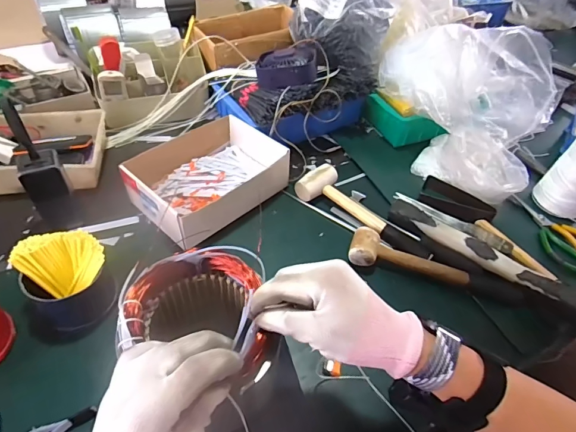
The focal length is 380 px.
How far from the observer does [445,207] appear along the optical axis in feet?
2.31

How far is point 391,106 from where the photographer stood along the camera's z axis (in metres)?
0.84

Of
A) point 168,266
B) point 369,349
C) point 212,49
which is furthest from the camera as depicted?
point 212,49

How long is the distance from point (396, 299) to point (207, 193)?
14.27 inches

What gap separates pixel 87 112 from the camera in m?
0.77

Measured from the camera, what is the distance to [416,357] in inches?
12.10

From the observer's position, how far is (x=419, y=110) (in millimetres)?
792

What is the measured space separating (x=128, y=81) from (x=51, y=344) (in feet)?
1.81

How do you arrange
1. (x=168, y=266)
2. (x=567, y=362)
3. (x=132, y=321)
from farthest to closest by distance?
(x=567, y=362) > (x=168, y=266) > (x=132, y=321)

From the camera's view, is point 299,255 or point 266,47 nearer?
point 299,255

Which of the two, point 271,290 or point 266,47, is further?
point 266,47

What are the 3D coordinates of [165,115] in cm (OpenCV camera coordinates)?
(-26.0, -21.3, 81.1)

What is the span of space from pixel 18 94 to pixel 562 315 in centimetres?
110.4

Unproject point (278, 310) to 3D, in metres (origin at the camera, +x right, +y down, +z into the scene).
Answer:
(-0.008, 0.081, 0.328)

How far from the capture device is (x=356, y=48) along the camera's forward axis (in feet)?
2.62

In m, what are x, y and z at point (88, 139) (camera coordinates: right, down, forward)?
(-0.389, -0.149, 0.743)

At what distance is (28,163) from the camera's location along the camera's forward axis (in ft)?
1.78

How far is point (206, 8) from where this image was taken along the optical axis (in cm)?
137.4

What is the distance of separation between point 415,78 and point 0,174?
78.3 cm

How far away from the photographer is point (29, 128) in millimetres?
727

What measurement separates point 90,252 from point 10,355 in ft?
0.51

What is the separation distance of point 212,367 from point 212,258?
13.2 cm

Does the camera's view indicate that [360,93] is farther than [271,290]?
Yes
